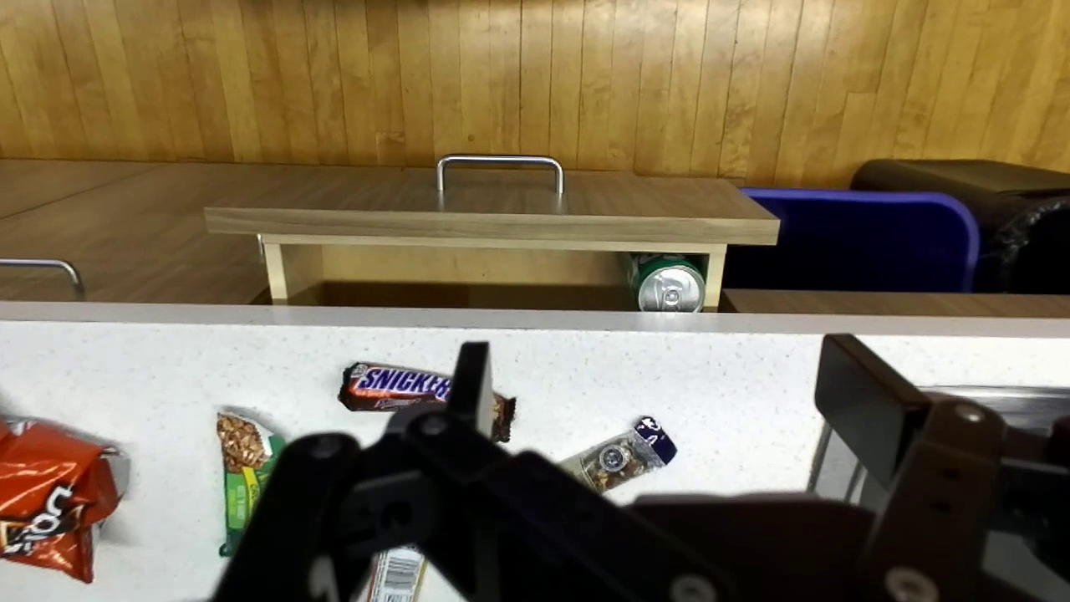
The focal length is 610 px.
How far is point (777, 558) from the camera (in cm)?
8.6
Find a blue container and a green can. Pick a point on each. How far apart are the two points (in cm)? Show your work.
Blue container: at (867, 241), depth ≈ 82.3 cm
Green can: at (666, 283), depth ≈ 48.6 cm
Offset in the image plane ≈ 34.5 cm
Depth offset = 82.3 - 48.6 = 33.7 cm
Straight-line distance = sqrt(offset in the image plane^2 + depth offset^2) = sqrt(34.5^2 + 33.7^2) = 48.2 cm
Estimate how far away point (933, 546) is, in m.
0.077
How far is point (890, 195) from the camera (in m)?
0.807
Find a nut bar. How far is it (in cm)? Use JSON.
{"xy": [384, 387], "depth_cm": 44.3}
